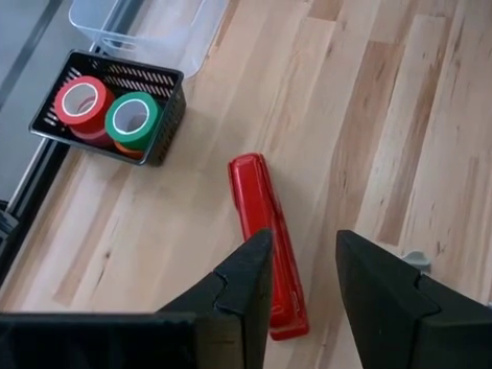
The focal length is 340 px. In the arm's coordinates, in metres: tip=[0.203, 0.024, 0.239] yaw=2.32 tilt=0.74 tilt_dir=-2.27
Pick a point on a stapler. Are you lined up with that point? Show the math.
Stapler: at (257, 201)
Going straight down, the gripper lands at: (311, 301)
Error right in the image ≈ -0.046 m
Error up in the image ≈ 0.087 m
Image right, in the arm's axes = (cos(yaw), sin(yaw)) = (cos(2.32), sin(2.32)) = (-0.681, 0.732)
Image up, in the arm's axes = (-sin(yaw), cos(yaw)) = (-0.732, -0.681)
Move = error right · image right + error up · image up = -0.046 · (-0.681, 0.732) + 0.087 · (-0.732, -0.681) = (-0.032, -0.093) m
New position = tip + move = (0.203, 0.024) + (-0.032, -0.093) = (0.171, -0.069) m
Distance to move = √((-0.032)² + (-0.093)²) = 0.098 m
Lined up (within 0.02 m)? 0.098 ≥ 0.02, so no
